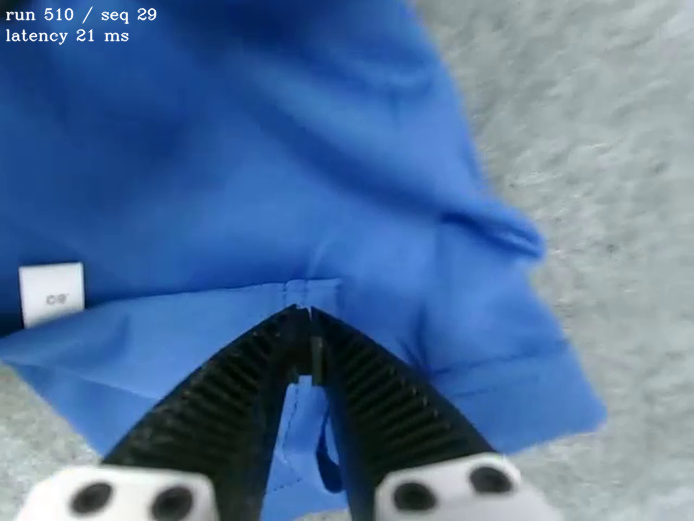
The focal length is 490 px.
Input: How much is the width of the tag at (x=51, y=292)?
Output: Roughly 1.9 centimeters
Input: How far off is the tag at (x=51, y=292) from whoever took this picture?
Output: Roughly 15.0 centimeters
